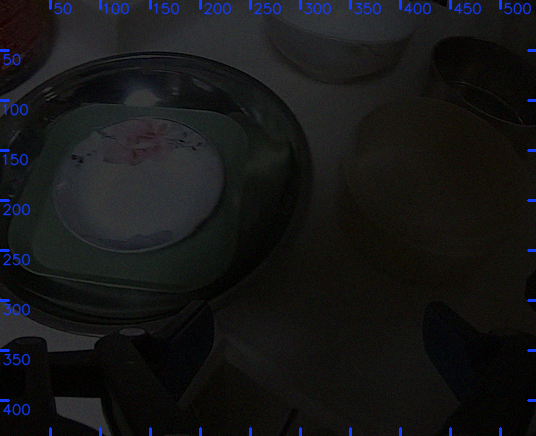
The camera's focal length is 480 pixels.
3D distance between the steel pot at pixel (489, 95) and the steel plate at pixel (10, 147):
398 mm
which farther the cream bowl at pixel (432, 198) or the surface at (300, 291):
the cream bowl at pixel (432, 198)
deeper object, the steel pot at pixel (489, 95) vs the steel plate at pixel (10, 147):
the steel pot
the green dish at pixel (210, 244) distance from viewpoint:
268 mm
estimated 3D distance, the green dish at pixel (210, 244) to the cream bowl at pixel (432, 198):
160 mm
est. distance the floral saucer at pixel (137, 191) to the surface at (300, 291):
116 mm
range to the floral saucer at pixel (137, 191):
287 mm
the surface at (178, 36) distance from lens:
410 mm
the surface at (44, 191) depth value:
296 mm
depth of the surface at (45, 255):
267 mm
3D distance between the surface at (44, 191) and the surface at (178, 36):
198 mm
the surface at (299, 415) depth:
241 mm
